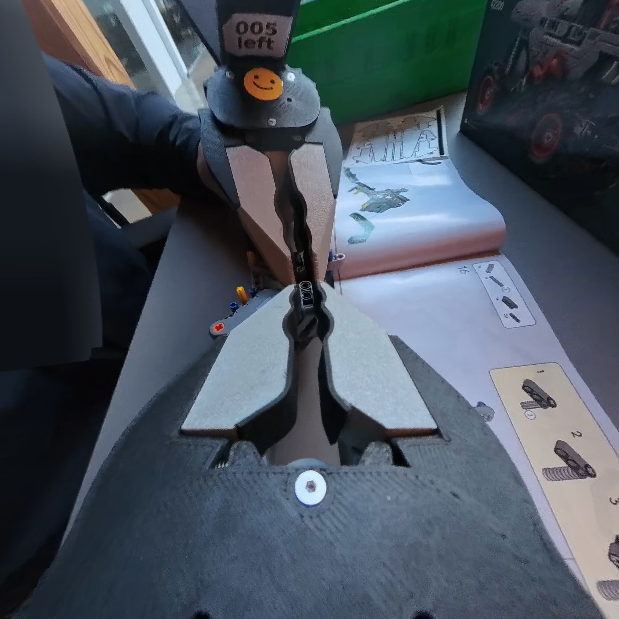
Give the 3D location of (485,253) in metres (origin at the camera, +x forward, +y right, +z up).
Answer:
(0.198, 0.134, 0.042)

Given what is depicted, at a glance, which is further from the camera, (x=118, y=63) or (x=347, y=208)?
(x=118, y=63)

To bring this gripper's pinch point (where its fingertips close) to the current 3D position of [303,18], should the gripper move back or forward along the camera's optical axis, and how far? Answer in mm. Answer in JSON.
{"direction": "forward", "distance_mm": 258}

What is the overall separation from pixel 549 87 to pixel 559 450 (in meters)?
0.243

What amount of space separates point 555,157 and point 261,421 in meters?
0.278

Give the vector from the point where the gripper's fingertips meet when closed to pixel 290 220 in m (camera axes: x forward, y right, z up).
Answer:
(0.092, -0.017, 0.070)

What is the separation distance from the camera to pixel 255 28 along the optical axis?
152 mm

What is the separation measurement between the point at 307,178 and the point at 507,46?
0.697ft

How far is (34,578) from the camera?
200mm

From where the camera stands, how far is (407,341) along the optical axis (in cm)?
17.5

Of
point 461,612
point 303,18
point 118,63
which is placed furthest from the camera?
point 118,63

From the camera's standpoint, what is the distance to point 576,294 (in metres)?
0.167

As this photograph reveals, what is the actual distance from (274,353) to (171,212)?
1.705 feet

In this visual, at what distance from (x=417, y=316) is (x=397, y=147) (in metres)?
0.236

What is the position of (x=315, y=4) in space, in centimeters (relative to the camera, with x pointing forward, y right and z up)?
(40.0, 0.9, 46.9)

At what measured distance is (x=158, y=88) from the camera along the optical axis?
350.3cm

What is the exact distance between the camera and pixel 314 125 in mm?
178

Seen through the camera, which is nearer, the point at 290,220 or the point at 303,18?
the point at 290,220

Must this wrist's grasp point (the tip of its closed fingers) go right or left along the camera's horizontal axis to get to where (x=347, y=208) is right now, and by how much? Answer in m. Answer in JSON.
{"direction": "right", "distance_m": 0.037}

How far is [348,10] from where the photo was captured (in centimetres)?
40.7

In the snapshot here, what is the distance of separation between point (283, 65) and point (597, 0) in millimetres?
186

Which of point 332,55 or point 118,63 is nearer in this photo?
point 332,55

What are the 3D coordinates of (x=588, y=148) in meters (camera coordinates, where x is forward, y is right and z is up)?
(0.174, 0.187, 0.108)

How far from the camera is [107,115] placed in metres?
0.280

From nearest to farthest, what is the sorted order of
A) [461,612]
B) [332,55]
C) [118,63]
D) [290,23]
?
[461,612]
[290,23]
[332,55]
[118,63]

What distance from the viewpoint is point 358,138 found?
342 millimetres

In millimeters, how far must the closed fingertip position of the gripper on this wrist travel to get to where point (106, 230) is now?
256
